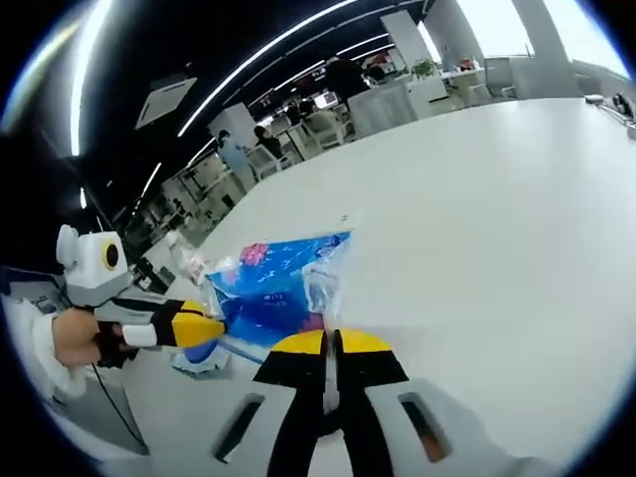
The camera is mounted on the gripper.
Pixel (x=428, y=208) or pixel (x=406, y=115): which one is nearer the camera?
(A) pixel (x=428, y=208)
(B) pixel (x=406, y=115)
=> A
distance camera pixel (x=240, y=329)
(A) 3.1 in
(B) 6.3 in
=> B
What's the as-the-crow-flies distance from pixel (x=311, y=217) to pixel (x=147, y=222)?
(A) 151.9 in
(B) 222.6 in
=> B
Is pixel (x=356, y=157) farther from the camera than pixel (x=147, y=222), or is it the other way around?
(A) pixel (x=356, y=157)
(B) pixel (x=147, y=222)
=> B
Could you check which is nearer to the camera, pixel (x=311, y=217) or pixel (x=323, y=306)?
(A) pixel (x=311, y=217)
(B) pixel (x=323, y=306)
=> B
